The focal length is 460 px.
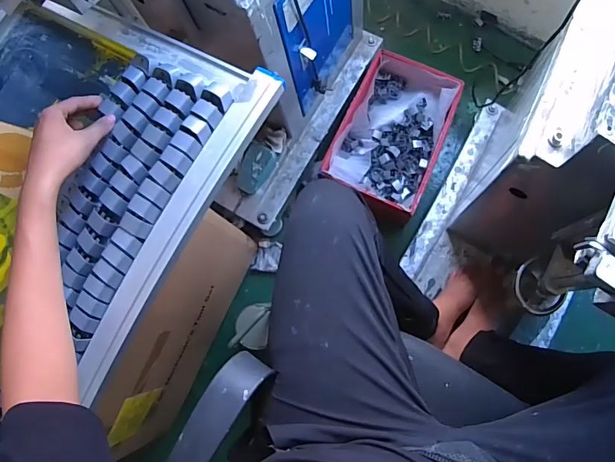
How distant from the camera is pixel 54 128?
1.441ft

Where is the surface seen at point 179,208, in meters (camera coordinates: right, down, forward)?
(-0.145, -0.024, 0.505)

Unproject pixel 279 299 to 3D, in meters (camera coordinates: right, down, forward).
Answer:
(-0.038, 0.094, 0.626)

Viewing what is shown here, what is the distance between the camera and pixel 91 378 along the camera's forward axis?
19.18 inches

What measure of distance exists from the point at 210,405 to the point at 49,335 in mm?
218

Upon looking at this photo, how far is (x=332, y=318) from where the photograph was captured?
1.887ft

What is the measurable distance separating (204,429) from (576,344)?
988 mm

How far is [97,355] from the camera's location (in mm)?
491

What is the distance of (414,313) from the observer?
0.84 m

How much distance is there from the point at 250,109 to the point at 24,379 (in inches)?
15.11

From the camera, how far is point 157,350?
77.5 centimetres

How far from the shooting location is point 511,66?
1.25 metres

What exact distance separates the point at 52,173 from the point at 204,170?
0.17 metres

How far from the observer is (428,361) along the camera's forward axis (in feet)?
2.11

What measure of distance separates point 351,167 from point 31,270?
2.732 feet

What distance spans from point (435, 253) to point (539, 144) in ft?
1.85

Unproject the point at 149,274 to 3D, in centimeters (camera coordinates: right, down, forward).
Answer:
(-17.9, 5.2, 49.9)

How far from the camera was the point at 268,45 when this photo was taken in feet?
2.33
